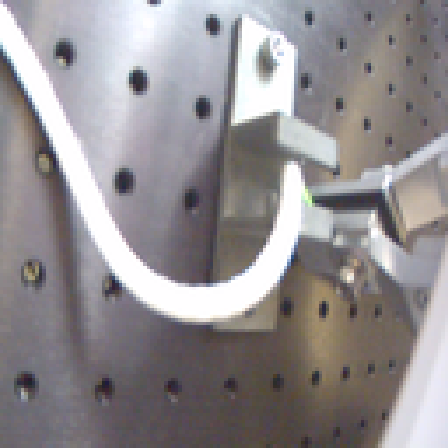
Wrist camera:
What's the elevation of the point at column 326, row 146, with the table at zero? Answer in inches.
It's 1.1 inches up.

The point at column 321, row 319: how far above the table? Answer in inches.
It's 0.0 inches up.

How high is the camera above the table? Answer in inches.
It's 4.2 inches up.

